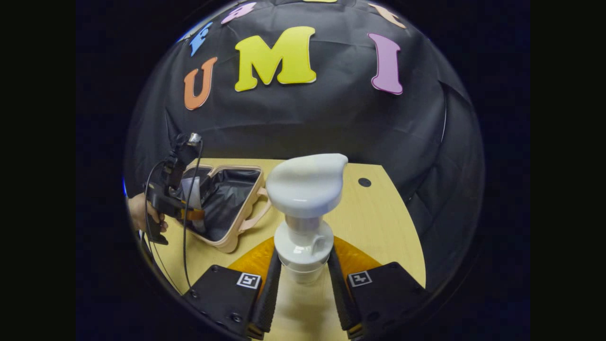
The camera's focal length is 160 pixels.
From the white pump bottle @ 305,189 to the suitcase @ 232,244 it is 37.0 cm.
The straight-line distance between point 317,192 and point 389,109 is 70.2 cm.
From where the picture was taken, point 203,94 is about 56.8 cm away.
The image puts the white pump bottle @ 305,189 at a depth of 7.4 cm.
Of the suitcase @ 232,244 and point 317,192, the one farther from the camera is the suitcase @ 232,244.
